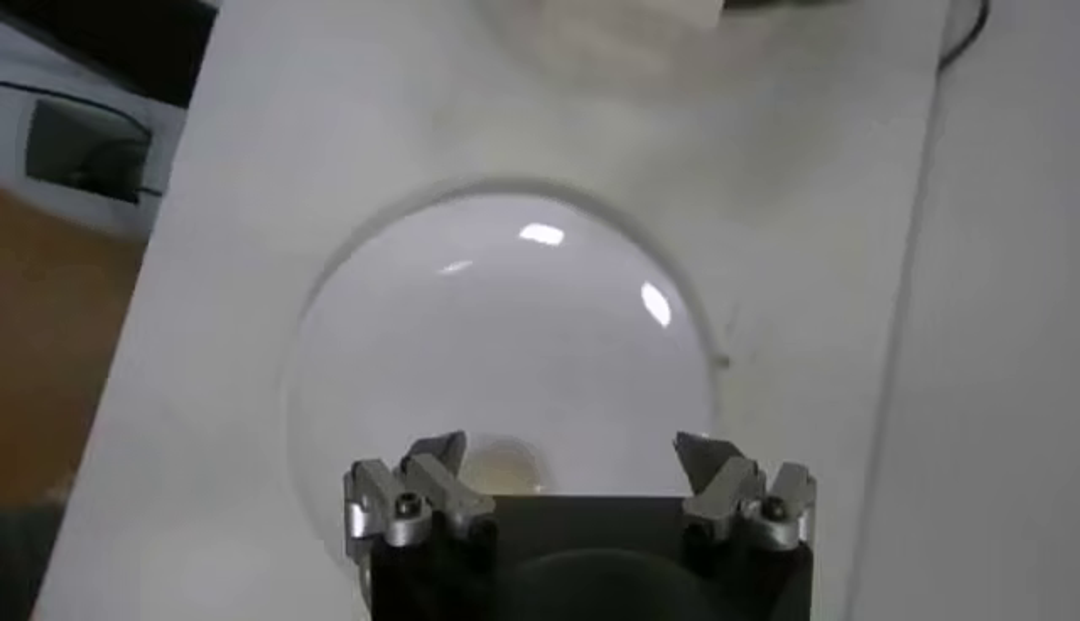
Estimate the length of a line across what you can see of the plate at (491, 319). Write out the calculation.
True size ≈ 30.3 cm
Edge pixels: (295, 372), (696, 333)
Apparent size = sqrt((696 - 295)^2 + (372 - 333)^2) = 403 px
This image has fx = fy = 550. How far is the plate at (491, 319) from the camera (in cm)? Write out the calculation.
Distance from the camera = focal length * true size / apparent size = 550 * 30.3 / 403 = 41.4 cm
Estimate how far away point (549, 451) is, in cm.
42.9
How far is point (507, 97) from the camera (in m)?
0.43
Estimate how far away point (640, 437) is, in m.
0.43
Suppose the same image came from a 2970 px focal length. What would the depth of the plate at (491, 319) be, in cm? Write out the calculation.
Distance from the camera = focal length * true size / apparent size = 2970 * 30.3 / 403 = 223.3 cm
